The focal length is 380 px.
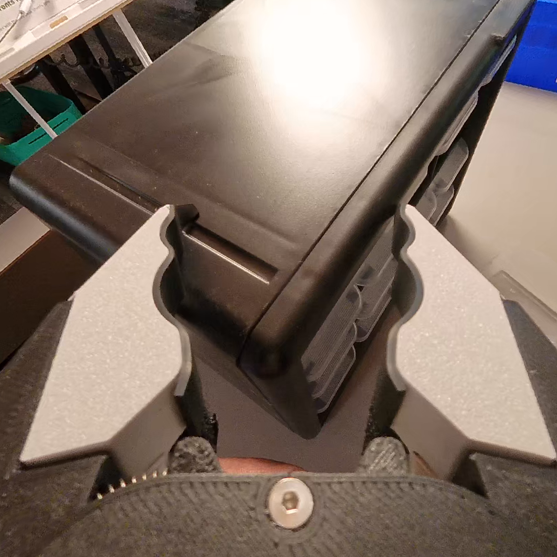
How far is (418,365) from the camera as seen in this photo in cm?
7.5

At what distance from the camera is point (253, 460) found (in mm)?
304

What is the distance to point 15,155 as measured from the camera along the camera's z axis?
5.217ft

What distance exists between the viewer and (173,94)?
0.185m

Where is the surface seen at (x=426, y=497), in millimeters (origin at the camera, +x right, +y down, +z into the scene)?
(20, 29, 53)

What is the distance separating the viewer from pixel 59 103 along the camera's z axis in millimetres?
1657

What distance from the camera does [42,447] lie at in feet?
0.211

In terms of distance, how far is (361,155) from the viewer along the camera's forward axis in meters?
0.150

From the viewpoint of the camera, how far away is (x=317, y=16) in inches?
8.01

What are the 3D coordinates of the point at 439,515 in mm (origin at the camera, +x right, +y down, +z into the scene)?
(21, 31, 51)

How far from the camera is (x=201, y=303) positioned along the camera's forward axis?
0.430 ft
